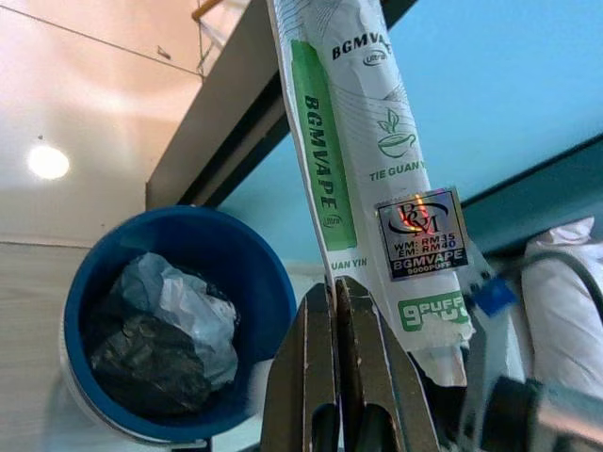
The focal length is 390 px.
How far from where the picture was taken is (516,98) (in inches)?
17.66

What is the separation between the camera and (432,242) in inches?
4.62

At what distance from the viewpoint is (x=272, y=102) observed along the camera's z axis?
438 millimetres

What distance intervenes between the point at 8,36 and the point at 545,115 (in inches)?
39.48

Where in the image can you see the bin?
(236, 273)

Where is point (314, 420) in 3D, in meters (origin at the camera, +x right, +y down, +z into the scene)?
(0.002, 0.034, 0.066)

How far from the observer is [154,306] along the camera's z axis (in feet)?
1.91

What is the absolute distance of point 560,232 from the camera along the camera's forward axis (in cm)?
64.0

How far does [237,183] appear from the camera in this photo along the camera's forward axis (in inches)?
21.23

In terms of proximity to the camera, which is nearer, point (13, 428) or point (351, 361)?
point (351, 361)

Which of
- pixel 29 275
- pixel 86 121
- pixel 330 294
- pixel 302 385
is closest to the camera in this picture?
pixel 302 385

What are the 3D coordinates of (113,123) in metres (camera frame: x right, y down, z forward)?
(-0.425, -0.221, 0.845)

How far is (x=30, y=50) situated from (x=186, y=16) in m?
0.46

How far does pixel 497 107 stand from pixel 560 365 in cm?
45.5

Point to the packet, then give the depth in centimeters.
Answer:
[367, 188], 12.6 centimeters

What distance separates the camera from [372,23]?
131 mm

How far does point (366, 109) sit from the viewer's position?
0.421 feet

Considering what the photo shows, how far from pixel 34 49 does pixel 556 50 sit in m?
0.95

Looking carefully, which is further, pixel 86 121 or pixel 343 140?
pixel 86 121
